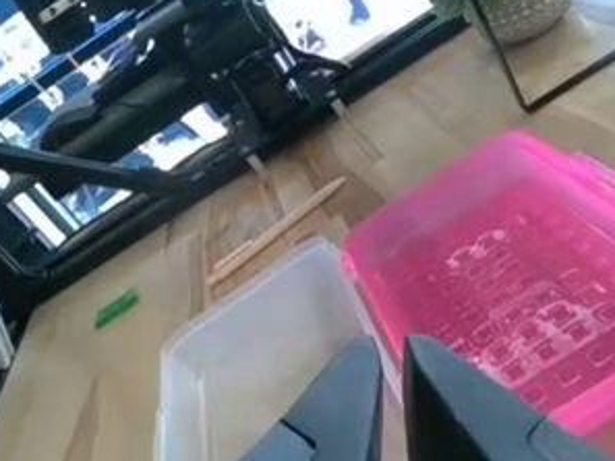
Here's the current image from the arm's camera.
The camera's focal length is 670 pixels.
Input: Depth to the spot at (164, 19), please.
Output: 598 mm
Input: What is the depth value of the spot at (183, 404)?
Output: 411 mm
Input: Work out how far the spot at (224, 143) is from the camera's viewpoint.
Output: 807 mm
